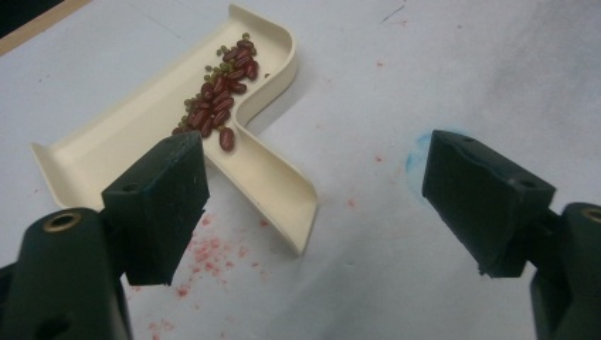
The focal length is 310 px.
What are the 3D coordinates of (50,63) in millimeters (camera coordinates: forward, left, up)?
(281, 231, 99)

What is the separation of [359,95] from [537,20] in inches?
4.86

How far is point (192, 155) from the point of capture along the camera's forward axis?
9.5 centimetres

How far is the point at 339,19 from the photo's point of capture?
23.1 centimetres

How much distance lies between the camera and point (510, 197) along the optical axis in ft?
0.238

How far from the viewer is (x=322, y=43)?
22.1 cm

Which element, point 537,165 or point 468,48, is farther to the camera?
point 468,48

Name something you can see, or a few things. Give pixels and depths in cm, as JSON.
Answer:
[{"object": "handle", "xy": [274, 187], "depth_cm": 16.9}]

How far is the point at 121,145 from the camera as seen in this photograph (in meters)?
0.209

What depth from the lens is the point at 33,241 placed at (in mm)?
64

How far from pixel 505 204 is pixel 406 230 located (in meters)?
0.072

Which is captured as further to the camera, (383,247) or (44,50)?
(44,50)

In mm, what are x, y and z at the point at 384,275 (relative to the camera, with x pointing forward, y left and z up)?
(136, -37, -47)

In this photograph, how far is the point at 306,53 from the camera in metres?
0.219

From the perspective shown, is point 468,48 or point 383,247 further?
point 468,48

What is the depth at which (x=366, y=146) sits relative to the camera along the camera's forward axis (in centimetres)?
17.1

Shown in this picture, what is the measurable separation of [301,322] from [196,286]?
0.180 ft

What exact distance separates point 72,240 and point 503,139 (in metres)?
0.181
